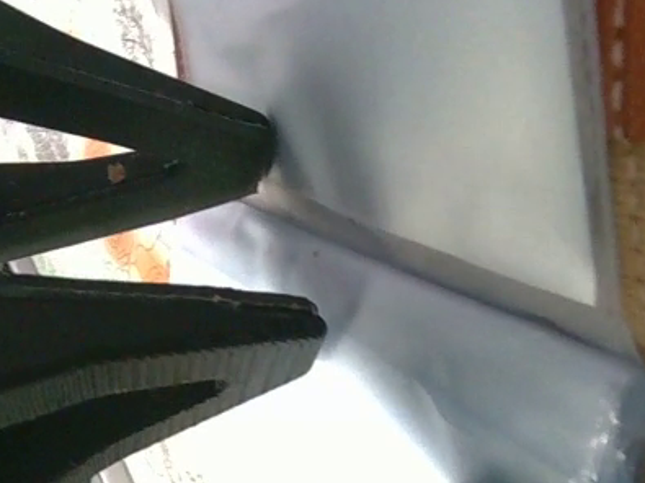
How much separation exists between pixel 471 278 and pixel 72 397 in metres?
0.050

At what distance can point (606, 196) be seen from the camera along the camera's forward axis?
7.1 cm

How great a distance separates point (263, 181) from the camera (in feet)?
0.419

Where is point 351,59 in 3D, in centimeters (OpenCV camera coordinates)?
(0.4, -2.5, 9.9)

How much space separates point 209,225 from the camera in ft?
0.479

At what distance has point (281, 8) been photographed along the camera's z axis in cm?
11.0

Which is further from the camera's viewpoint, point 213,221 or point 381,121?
point 213,221

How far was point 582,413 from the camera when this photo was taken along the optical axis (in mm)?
73

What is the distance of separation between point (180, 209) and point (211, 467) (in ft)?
0.303

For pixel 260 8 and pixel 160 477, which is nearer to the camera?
pixel 260 8

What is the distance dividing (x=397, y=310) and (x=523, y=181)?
27 millimetres

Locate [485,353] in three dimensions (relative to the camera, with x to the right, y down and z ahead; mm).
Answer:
(20, 14, 85)

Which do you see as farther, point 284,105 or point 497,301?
point 284,105

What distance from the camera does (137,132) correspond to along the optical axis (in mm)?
106

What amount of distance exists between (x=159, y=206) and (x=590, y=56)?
7.6 cm

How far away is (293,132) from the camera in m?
0.116

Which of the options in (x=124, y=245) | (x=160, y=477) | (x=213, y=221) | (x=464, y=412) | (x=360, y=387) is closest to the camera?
(x=464, y=412)

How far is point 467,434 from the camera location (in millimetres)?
88

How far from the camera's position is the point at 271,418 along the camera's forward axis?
14.4cm

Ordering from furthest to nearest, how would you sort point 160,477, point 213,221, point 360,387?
1. point 160,477
2. point 213,221
3. point 360,387

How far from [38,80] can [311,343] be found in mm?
51

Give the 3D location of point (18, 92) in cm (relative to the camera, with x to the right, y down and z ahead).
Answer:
(-4.1, -2.0, 9.4)
